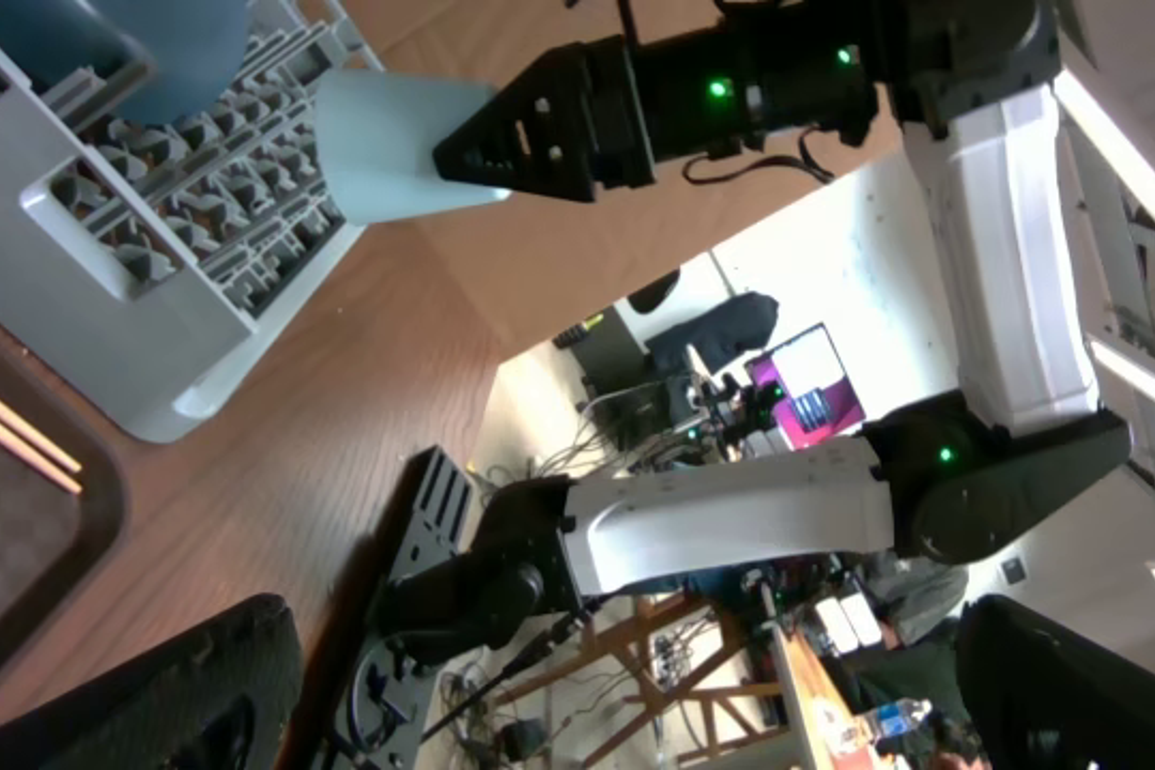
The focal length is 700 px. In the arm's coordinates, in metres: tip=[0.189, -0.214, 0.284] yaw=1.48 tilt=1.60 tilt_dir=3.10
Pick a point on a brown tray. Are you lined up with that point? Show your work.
Brown tray: pixel (24, 533)
Spot straight below the gripper: left of the picture
Gap right in the picture ≈ -0.039 m, ignoring height (the point only appears right of the landing spot because of the viewpoint)
Gap up in the picture ≈ 0.182 m
Picture right, in the arm's axes = (cos(yaw), sin(yaw)) = (cos(1.48), sin(1.48)) = (0.091, 0.996)
Picture up, in the arm's axes = (-sin(yaw), cos(yaw)) = (-0.996, 0.091)
Move = gap right · picture right + gap up · picture up = -0.039 · (0.091, 0.996) + 0.182 · (-0.996, 0.091) = (-0.185, -0.022) m
Goal = tip + move = (0.189, -0.214) + (-0.185, -0.022) = (0.004, -0.236) m
Distance to move = √((-0.185)² + (-0.022)²) = 0.186 m
Lined up (within 0.02 m)? 0.186 ≥ 0.02, so no
